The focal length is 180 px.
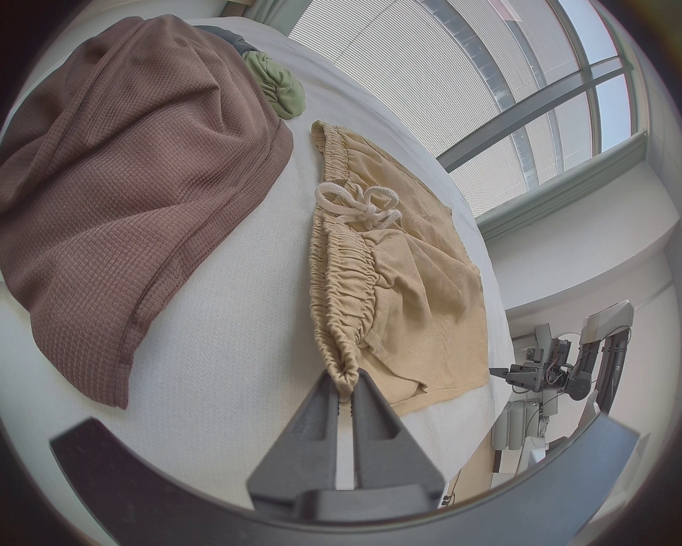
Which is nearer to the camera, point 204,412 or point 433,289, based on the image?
point 204,412

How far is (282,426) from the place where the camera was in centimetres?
8.9

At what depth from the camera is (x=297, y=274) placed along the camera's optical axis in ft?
0.444

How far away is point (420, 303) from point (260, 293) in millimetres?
119

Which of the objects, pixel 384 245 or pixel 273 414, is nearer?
pixel 273 414

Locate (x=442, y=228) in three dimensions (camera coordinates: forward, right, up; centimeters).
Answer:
(36.3, 22.0, 9.9)

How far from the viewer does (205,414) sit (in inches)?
2.67

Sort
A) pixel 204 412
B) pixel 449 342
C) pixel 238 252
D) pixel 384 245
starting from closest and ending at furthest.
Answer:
pixel 204 412, pixel 238 252, pixel 384 245, pixel 449 342

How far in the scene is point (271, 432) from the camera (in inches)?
3.28

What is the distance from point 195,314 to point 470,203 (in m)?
1.978

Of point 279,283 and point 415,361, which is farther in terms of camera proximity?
point 415,361

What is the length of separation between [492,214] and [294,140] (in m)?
1.963

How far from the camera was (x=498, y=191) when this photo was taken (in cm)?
125.5

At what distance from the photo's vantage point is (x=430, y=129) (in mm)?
1014

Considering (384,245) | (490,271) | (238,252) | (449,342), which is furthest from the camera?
(490,271)

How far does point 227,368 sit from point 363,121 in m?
0.516

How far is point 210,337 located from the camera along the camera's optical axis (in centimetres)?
8.5

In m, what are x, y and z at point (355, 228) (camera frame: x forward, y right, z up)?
(0.162, 0.013, 0.040)

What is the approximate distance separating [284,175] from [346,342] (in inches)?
6.35

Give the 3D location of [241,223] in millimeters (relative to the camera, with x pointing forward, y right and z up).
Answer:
(120, -71, 36)

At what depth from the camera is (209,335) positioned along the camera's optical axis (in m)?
0.085

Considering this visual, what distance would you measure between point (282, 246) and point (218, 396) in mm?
108

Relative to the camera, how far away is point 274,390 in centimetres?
9.5
